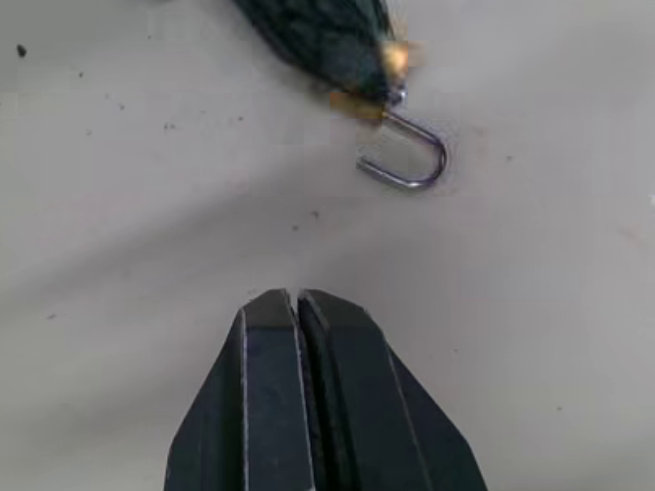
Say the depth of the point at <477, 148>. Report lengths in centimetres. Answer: Maybe 19.0 centimeters.
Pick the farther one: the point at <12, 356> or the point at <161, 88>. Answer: Farther: the point at <161, 88>
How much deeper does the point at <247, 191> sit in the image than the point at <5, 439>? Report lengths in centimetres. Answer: Looks like 3.9 centimeters.
